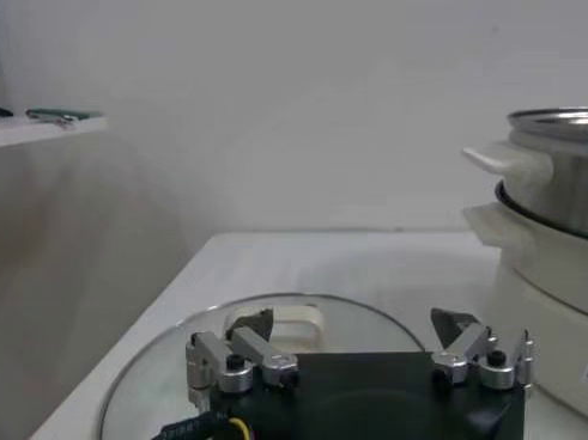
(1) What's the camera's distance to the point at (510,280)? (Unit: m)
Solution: About 0.326m.
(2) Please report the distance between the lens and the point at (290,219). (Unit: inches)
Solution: The depth is 27.7in.
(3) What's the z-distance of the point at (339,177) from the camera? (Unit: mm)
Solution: I'd estimate 666mm.
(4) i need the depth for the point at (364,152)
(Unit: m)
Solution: 0.645m.
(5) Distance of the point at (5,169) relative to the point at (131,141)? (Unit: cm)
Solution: About 25.0cm, straight-line.
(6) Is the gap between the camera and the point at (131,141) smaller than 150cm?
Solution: yes
